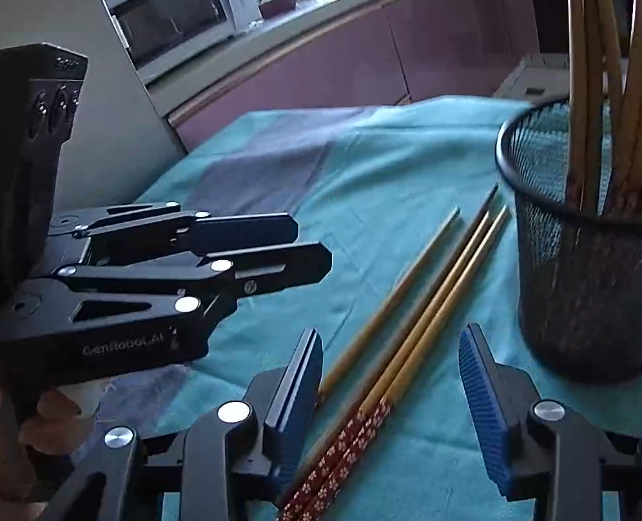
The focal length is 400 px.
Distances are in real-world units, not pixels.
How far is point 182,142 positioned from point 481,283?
60.8 cm

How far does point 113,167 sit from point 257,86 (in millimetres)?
359

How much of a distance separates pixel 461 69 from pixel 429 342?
147.1 cm

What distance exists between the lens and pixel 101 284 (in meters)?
0.125

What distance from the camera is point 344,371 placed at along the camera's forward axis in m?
0.193

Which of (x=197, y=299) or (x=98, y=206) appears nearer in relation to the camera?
(x=197, y=299)

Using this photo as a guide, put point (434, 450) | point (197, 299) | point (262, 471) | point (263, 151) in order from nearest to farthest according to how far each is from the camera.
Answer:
point (262, 471)
point (197, 299)
point (434, 450)
point (263, 151)

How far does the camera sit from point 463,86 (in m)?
1.375

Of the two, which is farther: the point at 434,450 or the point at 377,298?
the point at 377,298

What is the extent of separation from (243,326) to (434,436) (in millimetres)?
137

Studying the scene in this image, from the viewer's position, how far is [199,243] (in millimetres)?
180

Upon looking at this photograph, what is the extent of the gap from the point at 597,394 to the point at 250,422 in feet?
0.458

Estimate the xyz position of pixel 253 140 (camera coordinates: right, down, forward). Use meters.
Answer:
(-0.086, -0.146, 0.470)

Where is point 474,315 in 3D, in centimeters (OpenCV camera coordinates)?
(7.5, 2.8, 18.5)

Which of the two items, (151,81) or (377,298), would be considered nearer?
(377,298)

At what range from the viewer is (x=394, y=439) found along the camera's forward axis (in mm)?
158

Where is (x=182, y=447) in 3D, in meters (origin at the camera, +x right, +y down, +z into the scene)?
(-0.032, 0.041, 0.077)

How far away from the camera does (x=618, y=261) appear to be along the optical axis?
0.294 feet

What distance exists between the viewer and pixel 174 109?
63.8cm

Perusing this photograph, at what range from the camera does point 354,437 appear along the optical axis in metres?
0.161

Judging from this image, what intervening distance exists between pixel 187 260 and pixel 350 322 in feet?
0.340

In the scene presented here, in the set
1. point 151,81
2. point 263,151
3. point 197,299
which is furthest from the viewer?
point 151,81

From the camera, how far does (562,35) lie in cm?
161.9
